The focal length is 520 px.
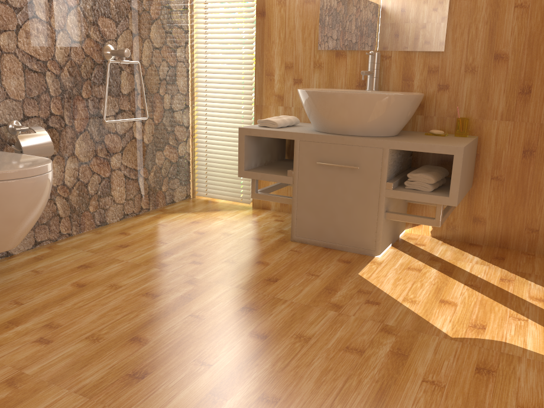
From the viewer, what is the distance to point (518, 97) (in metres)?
2.56

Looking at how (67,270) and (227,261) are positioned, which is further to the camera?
(227,261)

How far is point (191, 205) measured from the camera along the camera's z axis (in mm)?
3418

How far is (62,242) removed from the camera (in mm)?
2632

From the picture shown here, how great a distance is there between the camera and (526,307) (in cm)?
203

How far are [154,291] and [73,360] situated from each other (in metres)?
0.53

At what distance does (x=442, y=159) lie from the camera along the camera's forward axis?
2.79m

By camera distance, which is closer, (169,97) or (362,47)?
(362,47)

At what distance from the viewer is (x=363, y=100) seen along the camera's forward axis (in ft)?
7.89

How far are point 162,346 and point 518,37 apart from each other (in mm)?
2149

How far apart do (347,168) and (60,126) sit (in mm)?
1397

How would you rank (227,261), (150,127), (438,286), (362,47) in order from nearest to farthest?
(438,286) < (227,261) < (362,47) < (150,127)

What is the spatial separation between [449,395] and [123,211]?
2109mm

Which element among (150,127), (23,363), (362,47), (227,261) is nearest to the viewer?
(23,363)

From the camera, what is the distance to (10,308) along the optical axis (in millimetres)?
1907

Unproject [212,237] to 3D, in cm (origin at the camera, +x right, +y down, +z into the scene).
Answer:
(-31, 18, 278)

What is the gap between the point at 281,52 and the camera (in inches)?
122

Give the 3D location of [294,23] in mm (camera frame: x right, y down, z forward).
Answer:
(131, -1037, 3019)

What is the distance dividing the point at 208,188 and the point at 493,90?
6.07ft

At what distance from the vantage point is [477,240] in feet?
9.15

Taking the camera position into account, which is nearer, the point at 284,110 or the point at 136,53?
the point at 136,53

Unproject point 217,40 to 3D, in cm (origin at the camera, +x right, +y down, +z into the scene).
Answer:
(-34, -102, 330)

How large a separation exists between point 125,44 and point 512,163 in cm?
212
